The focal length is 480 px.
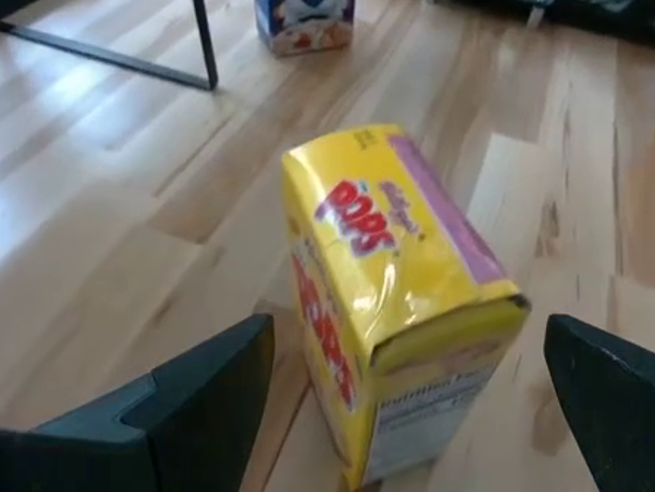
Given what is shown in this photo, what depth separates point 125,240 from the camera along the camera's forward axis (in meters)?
0.275

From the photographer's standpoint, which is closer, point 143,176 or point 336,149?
point 336,149

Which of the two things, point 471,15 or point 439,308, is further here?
point 471,15

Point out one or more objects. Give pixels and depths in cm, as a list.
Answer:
- yellow cereal box [392,304]: 10.5 cm

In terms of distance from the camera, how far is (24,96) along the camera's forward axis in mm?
357

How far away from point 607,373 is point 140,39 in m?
0.433

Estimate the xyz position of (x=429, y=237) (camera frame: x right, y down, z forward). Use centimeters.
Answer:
(2.5, -0.2, 11.3)

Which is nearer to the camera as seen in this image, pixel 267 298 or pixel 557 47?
pixel 267 298

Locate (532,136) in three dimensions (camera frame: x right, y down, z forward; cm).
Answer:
(15.3, -8.2, 34.3)

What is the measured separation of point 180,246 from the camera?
0.895 feet

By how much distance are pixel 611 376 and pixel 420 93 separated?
329 millimetres

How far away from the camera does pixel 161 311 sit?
247 mm

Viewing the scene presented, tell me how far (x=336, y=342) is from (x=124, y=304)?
15.6 centimetres

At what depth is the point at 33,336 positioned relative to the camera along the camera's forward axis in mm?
238

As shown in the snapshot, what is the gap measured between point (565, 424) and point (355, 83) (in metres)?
0.285

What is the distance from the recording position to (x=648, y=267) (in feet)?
0.875

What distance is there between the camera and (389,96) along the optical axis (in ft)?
1.209

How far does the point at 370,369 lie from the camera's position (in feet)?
0.344
